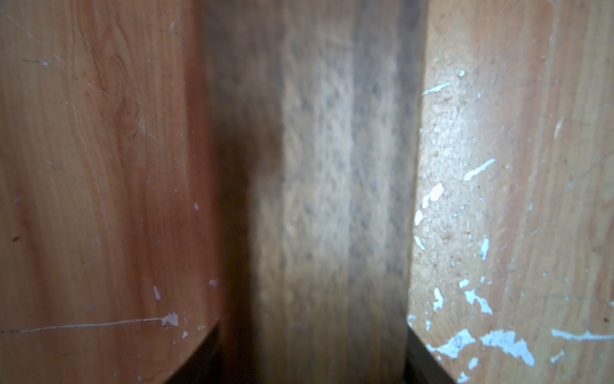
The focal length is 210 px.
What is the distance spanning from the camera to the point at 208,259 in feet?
0.47

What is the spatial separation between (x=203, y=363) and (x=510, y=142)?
176mm

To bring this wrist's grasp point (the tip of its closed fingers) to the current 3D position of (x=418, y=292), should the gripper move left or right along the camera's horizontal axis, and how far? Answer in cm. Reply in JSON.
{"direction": "right", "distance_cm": 6.9}

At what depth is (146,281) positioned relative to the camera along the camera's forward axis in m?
0.15

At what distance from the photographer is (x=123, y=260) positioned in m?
0.15

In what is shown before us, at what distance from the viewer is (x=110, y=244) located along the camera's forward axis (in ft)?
0.48

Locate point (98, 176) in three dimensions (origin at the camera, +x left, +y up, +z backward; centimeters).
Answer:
(13.8, 0.6, -14.0)

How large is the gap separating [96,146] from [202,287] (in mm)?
109

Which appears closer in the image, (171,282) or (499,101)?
(499,101)

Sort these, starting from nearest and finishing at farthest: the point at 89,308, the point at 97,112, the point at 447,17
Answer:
the point at 447,17 → the point at 97,112 → the point at 89,308

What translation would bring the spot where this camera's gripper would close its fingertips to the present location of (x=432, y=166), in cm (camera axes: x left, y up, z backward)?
(-7.1, 6.1, -3.0)

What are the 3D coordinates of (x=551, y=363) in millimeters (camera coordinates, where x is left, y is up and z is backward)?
(-155, -108, -138)

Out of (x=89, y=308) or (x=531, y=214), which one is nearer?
(x=531, y=214)

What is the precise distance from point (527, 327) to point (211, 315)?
18.7 cm

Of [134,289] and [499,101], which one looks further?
[134,289]

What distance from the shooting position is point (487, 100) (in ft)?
0.39

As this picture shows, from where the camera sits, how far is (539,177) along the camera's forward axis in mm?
122

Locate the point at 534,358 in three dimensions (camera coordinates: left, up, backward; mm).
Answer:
(-145, -105, -139)

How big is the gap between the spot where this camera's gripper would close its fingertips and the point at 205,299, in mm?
93

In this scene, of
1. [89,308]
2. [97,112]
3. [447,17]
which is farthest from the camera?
[89,308]

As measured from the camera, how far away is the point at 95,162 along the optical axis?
0.14 meters

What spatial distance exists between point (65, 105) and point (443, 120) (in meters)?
0.23

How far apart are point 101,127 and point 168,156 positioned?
46mm

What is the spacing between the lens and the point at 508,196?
125 millimetres

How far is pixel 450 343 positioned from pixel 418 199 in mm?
94

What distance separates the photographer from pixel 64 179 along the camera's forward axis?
0.465ft

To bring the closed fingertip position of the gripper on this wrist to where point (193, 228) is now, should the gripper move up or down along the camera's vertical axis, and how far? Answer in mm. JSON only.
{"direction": "up", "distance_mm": 24}
